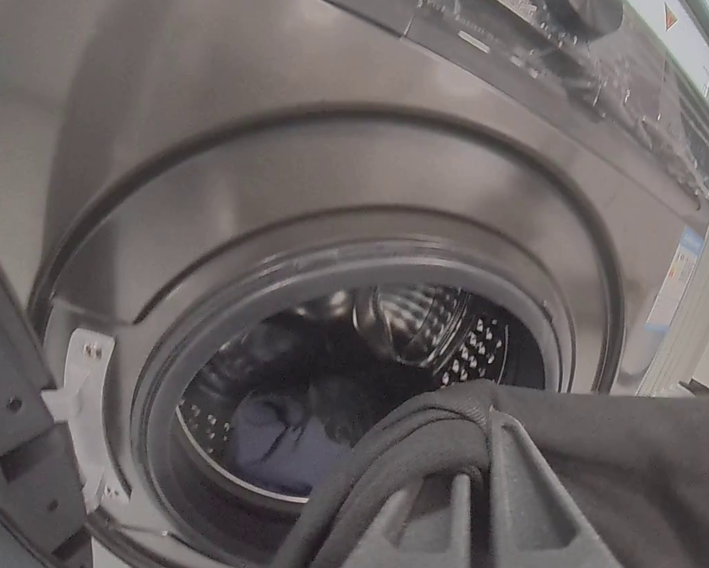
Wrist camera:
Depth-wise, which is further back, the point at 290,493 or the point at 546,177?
the point at 290,493

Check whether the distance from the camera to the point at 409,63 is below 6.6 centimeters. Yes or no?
no

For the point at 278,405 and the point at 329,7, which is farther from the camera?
the point at 278,405

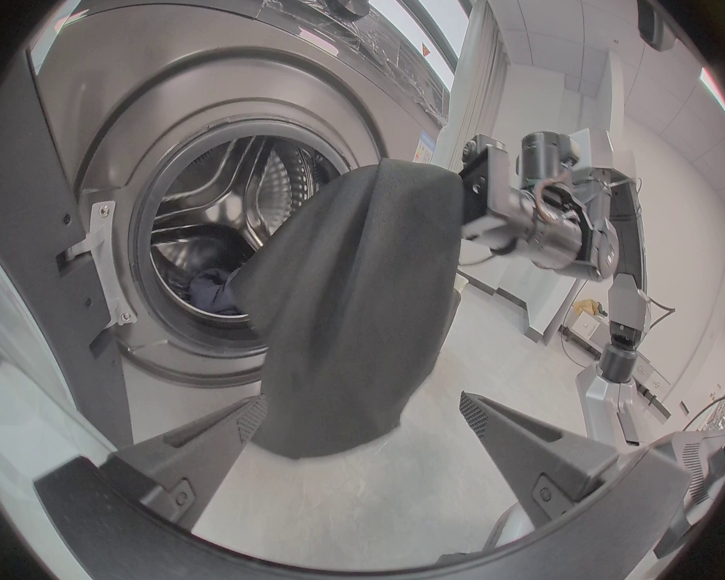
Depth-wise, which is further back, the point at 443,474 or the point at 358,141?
the point at 443,474

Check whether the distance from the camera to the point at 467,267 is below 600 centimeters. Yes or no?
yes

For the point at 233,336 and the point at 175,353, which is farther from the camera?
the point at 233,336

